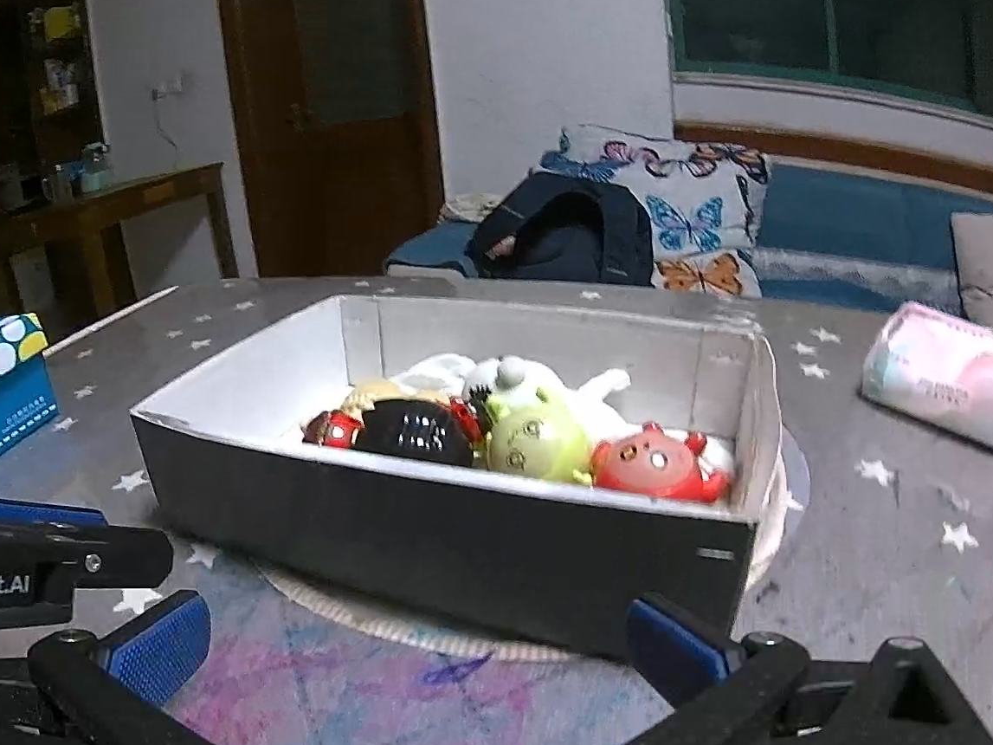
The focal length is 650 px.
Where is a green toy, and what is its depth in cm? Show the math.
Pixel: (539, 441)
Edge pixels: (490, 432), (587, 436)
Size in the image = sqrt((587 - 490)^2 + (436 - 432)^2) = 97 px
True size ≈ 4.5 cm
Depth = focal length * true size / size in the image = 650 * 4.5 / 97 = 30.2 cm
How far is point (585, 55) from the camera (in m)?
1.752
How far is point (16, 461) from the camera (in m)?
0.431
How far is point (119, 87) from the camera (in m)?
2.425
